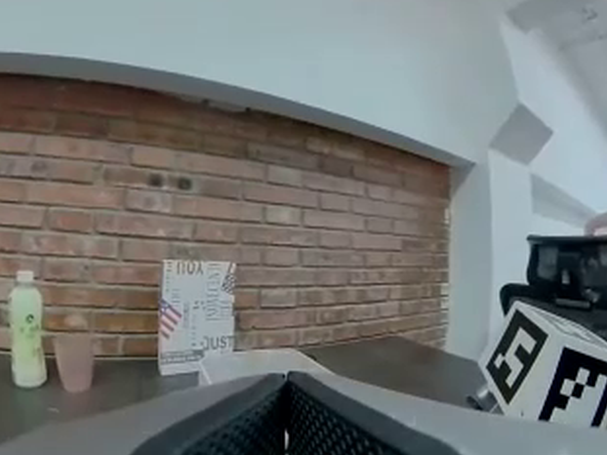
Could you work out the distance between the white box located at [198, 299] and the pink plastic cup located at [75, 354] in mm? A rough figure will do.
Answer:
280 mm
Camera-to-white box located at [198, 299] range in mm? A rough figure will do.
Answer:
641 mm
